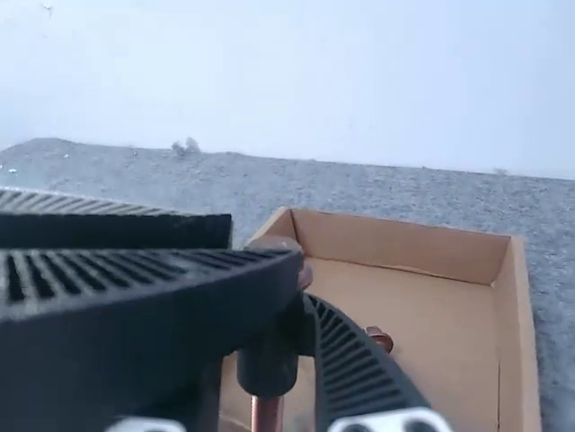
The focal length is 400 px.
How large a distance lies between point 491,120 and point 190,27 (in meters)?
0.316

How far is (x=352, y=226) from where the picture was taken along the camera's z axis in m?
0.268

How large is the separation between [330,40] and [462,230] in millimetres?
228

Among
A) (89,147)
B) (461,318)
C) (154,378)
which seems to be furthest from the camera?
(89,147)

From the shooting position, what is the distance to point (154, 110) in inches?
19.97

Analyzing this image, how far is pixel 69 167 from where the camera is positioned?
505 mm

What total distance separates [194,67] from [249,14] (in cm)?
9.3

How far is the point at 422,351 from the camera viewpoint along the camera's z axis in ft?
0.699

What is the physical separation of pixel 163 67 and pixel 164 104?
0.148ft

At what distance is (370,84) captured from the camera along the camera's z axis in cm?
38.5

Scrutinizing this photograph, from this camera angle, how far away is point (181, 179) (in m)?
0.440

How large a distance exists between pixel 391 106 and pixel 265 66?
0.447ft

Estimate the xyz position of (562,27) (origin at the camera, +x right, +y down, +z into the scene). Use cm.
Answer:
(20.3, -14.4, 30.8)

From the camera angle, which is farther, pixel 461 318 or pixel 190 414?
pixel 461 318

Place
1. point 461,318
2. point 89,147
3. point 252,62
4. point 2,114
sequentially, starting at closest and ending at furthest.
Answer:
1. point 461,318
2. point 252,62
3. point 89,147
4. point 2,114

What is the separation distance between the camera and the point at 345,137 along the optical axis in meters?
0.422

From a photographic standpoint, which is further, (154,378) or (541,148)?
(541,148)

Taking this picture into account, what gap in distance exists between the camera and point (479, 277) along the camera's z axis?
0.824 ft

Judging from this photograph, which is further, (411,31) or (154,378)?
(411,31)

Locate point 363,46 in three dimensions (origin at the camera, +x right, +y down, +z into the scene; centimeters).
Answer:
(6.1, -15.6, 37.2)

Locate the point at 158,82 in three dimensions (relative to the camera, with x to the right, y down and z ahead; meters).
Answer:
(-0.164, -0.159, 0.483)

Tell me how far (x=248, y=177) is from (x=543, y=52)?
0.925 ft

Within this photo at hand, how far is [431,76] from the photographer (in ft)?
1.186
